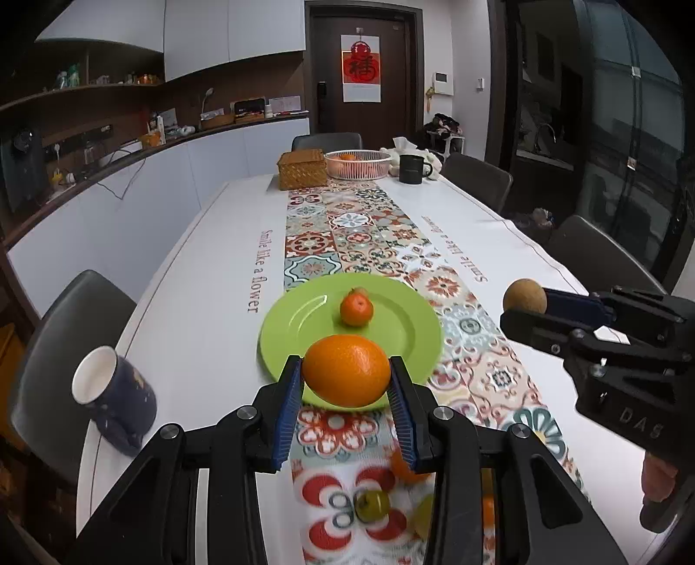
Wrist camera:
Operator: For a time-of-flight sensor at the lens, would the black mug or the big orange at pixel 346,370 return its echo earlier? Answer the black mug or the big orange at pixel 346,370.
Robot: the big orange
Operator: Towing the black mug and the small orange at pixel 356,309 away from the lens together, is the small orange at pixel 356,309 the trailing one?
Robot: yes
Operator: Scanning the photo bottom row first and moving up, which gets encountered later, the black mug or the small orange at pixel 356,309?
Robot: the black mug
